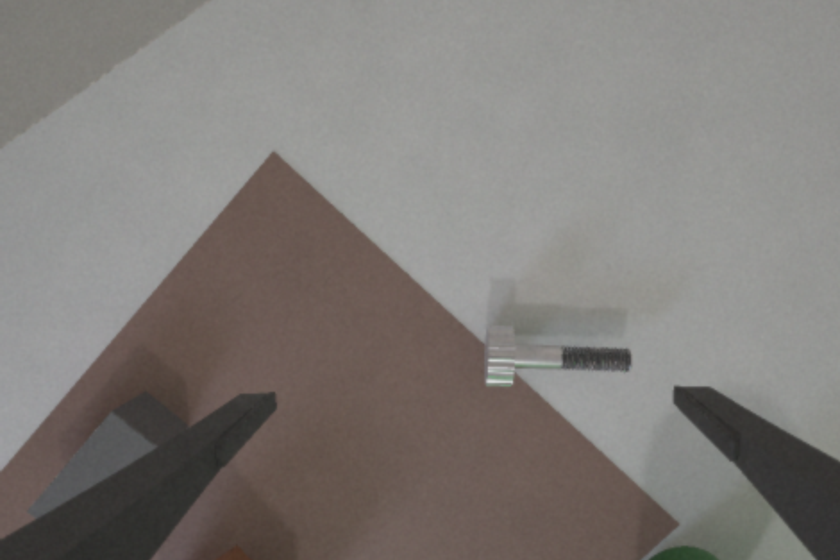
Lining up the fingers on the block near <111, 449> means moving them 16.7 cm left and 6.8 cm down.
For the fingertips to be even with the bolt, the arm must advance 10.9 cm.
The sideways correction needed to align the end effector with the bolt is 3.4 cm right.
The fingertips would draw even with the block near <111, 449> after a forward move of 9.6 cm.
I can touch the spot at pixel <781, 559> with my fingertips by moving 17.1 cm right, 14.6 cm down and 12.9 cm forward.
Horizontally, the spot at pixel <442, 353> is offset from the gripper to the left.
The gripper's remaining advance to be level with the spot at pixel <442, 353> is 12.8 cm.
